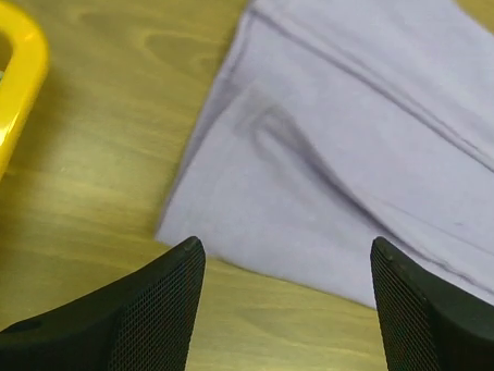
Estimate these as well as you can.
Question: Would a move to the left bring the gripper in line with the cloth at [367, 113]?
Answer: no

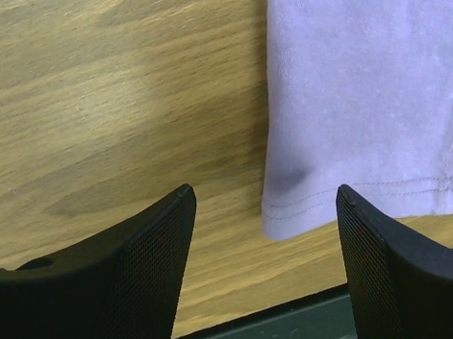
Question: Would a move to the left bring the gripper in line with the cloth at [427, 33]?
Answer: no

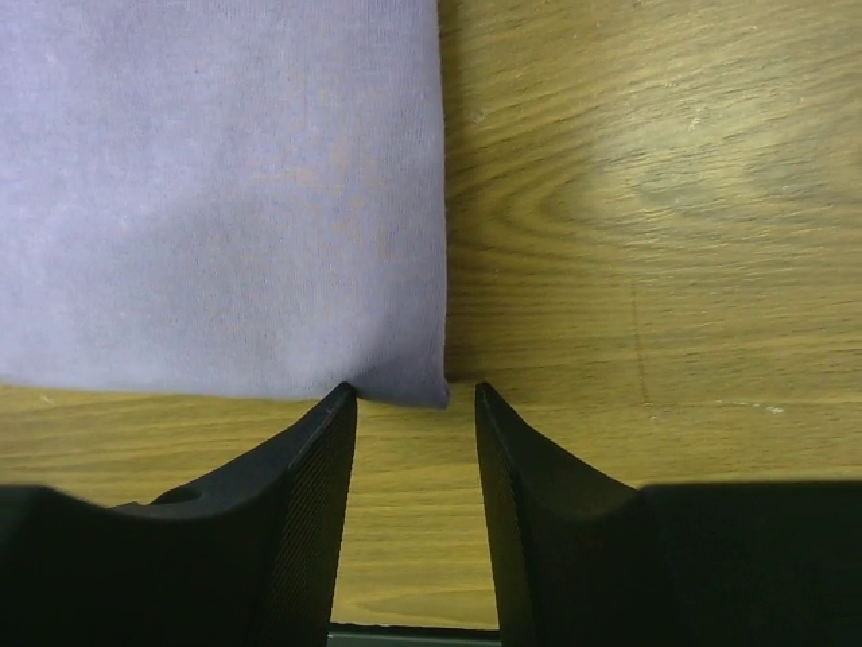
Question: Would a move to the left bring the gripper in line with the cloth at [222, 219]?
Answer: yes

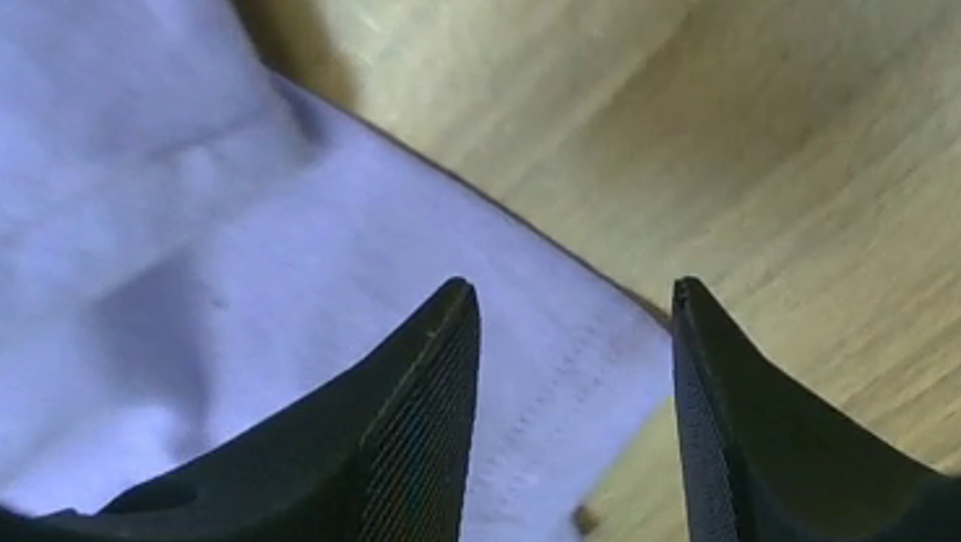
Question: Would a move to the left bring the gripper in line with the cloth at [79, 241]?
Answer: yes

